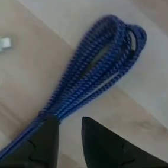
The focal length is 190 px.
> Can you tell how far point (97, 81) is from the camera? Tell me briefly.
Roughly 12.9 centimeters.
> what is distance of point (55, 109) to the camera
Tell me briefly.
Its depth is about 13.4 centimeters.
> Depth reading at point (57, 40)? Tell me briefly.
Roughly 12.8 centimeters from the viewpoint.
